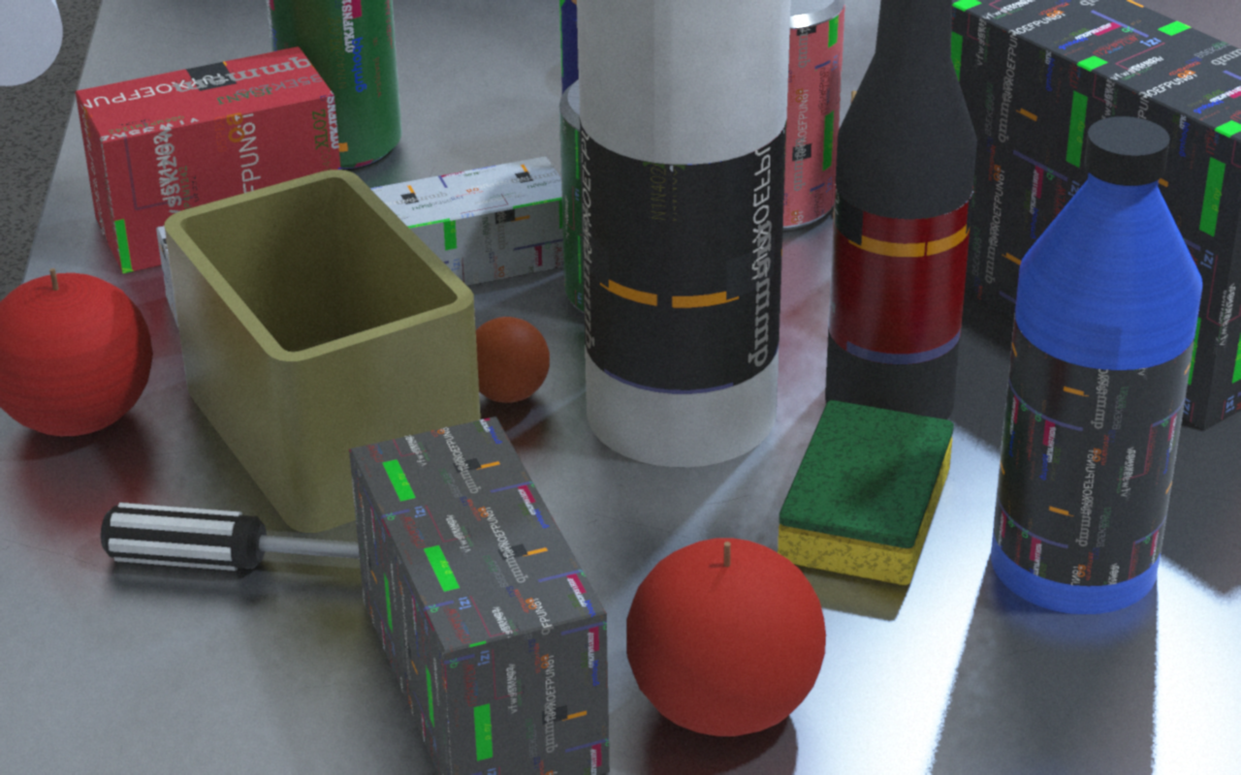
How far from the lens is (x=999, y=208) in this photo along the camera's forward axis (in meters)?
1.12

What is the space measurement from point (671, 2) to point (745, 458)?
0.23 meters

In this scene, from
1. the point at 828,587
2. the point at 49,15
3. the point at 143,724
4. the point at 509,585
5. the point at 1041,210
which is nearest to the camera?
the point at 509,585

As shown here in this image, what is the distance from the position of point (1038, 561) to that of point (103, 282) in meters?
0.43

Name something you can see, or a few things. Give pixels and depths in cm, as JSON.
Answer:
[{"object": "bin", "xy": [306, 296], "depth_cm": 110.6}]

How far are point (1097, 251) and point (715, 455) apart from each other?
0.756 feet

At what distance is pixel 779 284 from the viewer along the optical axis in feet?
3.36

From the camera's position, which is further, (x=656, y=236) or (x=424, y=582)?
(x=656, y=236)

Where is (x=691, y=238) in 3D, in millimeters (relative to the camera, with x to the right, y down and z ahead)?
(30, -62, 973)

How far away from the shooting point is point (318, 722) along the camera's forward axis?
35.75 inches

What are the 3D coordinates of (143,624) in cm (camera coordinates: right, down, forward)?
(-19.6, 9.8, 95.7)

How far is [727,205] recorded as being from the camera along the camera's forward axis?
968 mm

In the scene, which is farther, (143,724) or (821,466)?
(821,466)

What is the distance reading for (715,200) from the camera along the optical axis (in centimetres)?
96.5

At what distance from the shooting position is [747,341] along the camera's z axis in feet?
3.33

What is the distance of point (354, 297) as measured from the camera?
1.11 meters

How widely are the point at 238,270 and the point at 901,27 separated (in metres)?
0.33

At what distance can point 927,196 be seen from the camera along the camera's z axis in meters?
0.99
